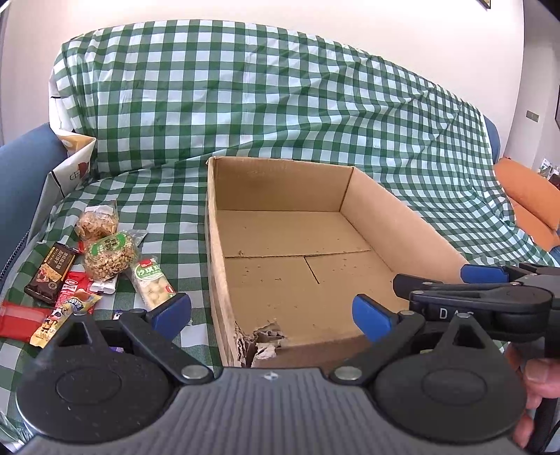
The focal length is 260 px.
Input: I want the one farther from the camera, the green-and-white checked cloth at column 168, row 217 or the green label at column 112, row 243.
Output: It's the green-and-white checked cloth.
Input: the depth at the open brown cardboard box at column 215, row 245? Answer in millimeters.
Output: Depth: 226 millimeters.
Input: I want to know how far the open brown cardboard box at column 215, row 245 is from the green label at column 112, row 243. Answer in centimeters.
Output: It's about 20.5 centimeters.
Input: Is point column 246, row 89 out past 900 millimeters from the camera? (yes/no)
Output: no
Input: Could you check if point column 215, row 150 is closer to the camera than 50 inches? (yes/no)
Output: yes
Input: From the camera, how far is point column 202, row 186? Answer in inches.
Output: Around 23.4 inches.
